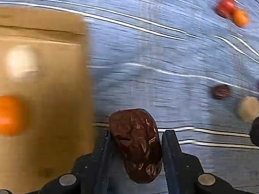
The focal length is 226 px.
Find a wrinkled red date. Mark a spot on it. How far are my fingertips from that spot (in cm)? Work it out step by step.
Where the fingertips would meet: pixel (136, 136), depth ≈ 13.1 cm
Wrinkled red date: pixel (138, 146), depth ≈ 11.1 cm
Ahead = object depth − fingertip depth = 11.1 − 13.1 = -2.0 cm
Right of the fingertips ≈ 0.1 cm
Down from the fingertips ≈ 0.0 cm
Total distance = √(ahead² + right² + down²) = √((-2.0)² + 0.1² + 0.0²) = 2.0 cm
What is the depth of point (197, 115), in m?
0.241
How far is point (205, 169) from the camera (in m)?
0.210
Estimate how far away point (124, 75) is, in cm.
22.4
